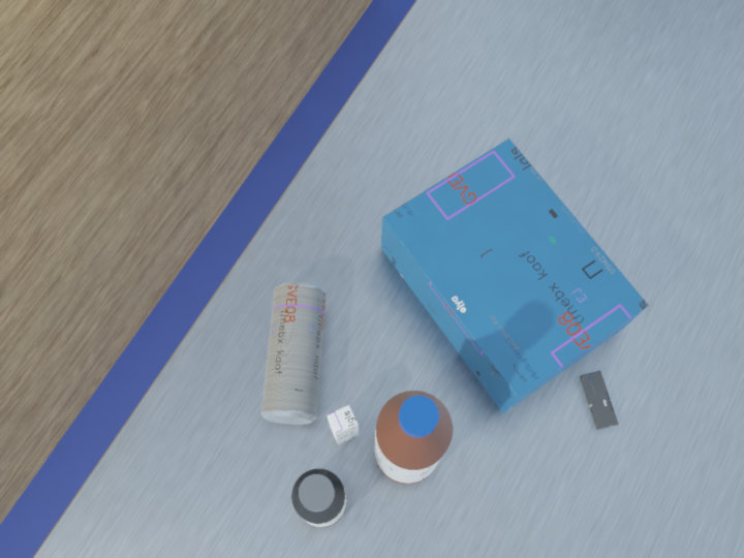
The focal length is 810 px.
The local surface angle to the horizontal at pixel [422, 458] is 65 degrees.
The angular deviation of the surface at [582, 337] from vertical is 90 degrees.
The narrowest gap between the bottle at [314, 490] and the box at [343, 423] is 1.3 inches.
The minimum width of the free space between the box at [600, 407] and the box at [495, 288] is 0.5 inches.
